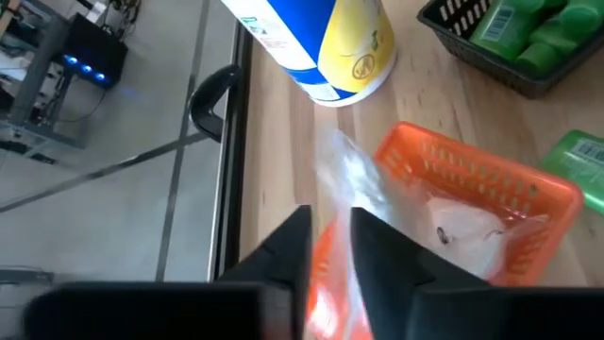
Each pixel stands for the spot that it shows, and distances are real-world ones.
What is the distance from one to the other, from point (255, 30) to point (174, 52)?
268.5cm

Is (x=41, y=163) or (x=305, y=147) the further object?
(x=41, y=163)

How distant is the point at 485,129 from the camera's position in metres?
0.237

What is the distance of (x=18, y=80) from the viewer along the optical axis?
2.743 meters

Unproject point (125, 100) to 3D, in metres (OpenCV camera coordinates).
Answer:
(-1.595, -0.644, 2.717)

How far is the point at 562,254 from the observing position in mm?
188

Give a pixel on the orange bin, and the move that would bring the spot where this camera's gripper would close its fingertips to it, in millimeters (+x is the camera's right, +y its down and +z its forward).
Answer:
(477, 162), offset (96, -25, 76)

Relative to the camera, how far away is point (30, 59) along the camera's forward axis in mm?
2802

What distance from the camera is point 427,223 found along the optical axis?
0.673 feet

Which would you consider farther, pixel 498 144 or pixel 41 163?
pixel 41 163

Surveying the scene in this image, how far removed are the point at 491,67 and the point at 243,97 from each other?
11.11 inches

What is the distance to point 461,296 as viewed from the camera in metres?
0.044

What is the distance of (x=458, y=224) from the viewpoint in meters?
0.192

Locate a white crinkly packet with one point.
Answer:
(353, 179)

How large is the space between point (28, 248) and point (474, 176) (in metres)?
3.625

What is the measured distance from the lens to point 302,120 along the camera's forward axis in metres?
0.342

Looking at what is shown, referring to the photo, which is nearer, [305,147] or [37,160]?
[305,147]

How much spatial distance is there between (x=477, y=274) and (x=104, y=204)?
2634mm

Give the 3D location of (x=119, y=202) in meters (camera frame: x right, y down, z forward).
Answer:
(-1.311, 0.213, 2.156)
